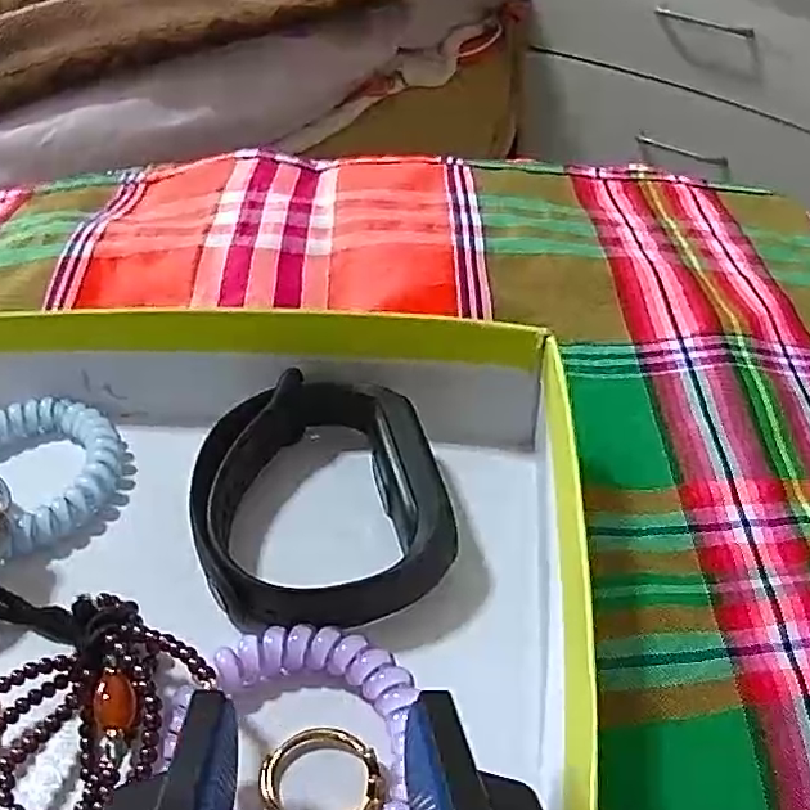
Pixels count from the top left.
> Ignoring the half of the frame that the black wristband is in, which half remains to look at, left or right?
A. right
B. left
A
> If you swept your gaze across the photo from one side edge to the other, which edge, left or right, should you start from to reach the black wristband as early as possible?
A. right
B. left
B
